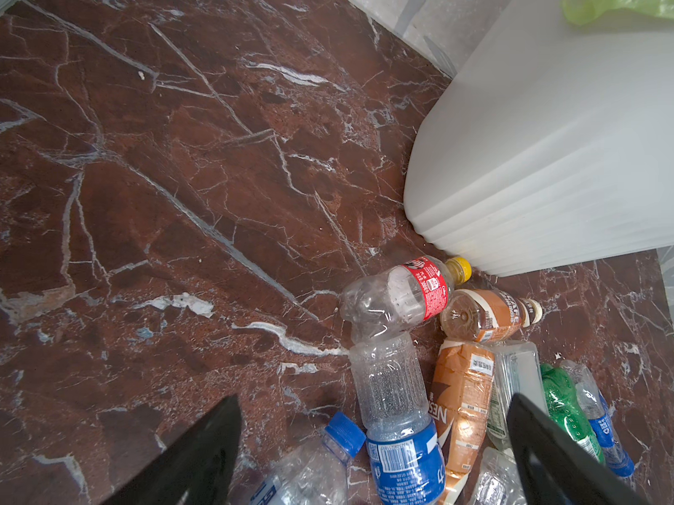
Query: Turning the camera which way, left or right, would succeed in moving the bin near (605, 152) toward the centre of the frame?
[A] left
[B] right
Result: [B] right
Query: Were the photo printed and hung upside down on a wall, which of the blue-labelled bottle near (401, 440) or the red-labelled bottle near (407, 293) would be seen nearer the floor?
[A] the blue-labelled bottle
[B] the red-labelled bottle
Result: [B] the red-labelled bottle
